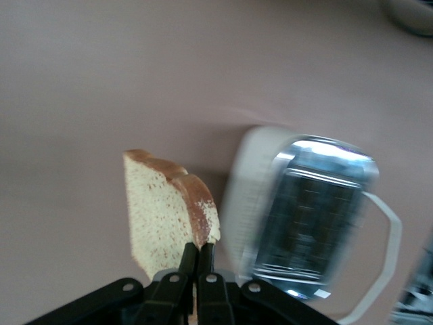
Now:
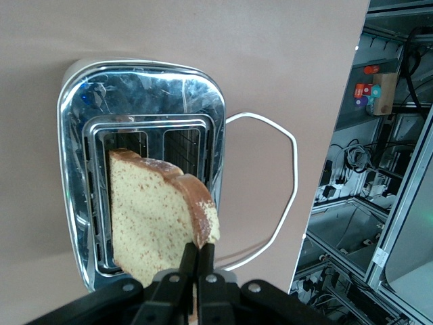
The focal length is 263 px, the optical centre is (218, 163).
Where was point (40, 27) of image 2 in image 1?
[244, 102]
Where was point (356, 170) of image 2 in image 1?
out of view
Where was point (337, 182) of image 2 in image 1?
[419, 291]
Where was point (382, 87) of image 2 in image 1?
out of view
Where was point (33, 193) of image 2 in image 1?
hidden
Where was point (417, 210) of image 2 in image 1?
out of view
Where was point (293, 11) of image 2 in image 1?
[415, 118]
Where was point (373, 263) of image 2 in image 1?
out of view
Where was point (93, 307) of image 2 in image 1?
on the gripper
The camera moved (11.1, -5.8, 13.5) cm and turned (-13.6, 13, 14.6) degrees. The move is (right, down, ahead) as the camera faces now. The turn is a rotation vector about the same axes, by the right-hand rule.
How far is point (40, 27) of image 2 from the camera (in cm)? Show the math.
In image 1: (244, 102)
Lens distortion: small
Without the rotation = (244, 102) rotated by (13.6, -13, -14.6) degrees = (158, 33)
Parallax in x = 158 − 40 = 118 px
Pixels from centre = 158 − 218 = -60 px
Depth = (focal length × move right − pixels from centre × move ahead) ÷ parallax = (263 × 11.1 − (-60) × 13.5) ÷ 118 = (2919.3 − (-810)) ÷ 118 = 3729.3 ÷ 118 = 31.6 cm
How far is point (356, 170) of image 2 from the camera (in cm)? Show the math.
In image 1: out of view, so can't triangulate
Estimated depth ≈ 190.1 cm
